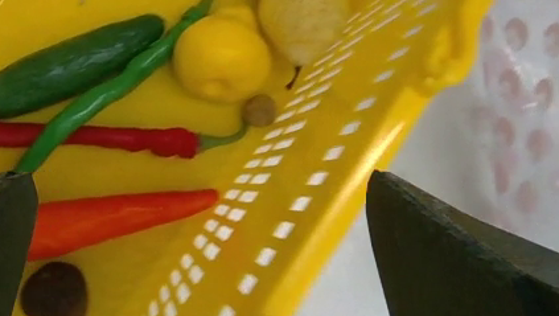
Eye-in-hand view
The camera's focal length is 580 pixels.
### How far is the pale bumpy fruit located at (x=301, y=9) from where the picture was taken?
From the viewpoint of this photo, the pale bumpy fruit located at (x=301, y=9) is 44.0 centimeters away.

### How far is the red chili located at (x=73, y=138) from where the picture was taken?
From the viewpoint of this photo, the red chili located at (x=73, y=138) is 43.6 centimeters away.

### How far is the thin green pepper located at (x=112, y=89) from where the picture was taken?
From the viewpoint of this photo, the thin green pepper located at (x=112, y=89) is 42.6 centimeters away.

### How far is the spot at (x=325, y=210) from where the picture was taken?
From the viewpoint of this photo, the spot at (x=325, y=210) is 26.3 centimeters away.

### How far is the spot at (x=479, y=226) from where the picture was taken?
From the viewpoint of this photo, the spot at (x=479, y=226) is 11.0 centimeters away.

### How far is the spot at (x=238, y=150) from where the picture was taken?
From the viewpoint of this photo, the spot at (x=238, y=150) is 47.9 centimeters away.

